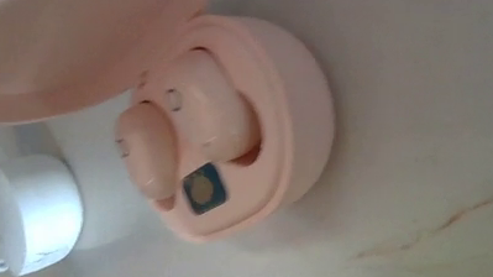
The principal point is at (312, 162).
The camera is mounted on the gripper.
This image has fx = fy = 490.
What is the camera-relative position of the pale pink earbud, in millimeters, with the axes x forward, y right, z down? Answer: [104, -34, -3]
